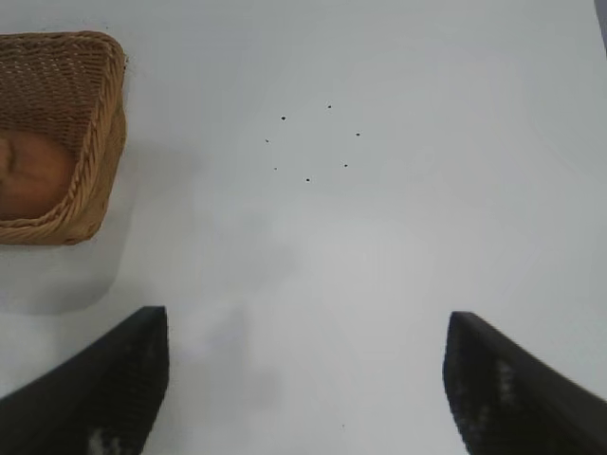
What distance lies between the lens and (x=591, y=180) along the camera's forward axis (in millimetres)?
420

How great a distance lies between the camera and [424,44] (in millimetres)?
500

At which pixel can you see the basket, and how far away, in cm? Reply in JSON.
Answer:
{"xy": [90, 142], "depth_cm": 37.3}

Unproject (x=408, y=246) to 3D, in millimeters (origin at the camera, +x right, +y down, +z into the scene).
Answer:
(84, 25, 402)

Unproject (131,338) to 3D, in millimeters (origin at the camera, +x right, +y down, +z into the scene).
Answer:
(-35, 25, 98)

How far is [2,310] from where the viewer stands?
397 millimetres

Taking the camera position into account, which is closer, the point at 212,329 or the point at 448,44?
the point at 212,329

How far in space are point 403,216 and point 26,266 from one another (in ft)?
1.057

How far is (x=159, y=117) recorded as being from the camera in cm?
47.7

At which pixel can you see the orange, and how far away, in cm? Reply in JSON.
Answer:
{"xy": [33, 174], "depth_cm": 40.1}

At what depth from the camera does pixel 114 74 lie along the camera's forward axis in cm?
39.8

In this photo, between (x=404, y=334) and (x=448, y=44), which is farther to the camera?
(x=448, y=44)

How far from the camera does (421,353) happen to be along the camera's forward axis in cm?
36.3

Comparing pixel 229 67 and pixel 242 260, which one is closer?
pixel 242 260

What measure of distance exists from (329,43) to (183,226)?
0.245m

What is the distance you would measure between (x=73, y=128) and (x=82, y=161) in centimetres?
12.1

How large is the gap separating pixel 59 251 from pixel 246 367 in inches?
7.58

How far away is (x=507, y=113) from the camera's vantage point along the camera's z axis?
45.6 cm

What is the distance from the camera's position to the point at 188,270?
403 mm
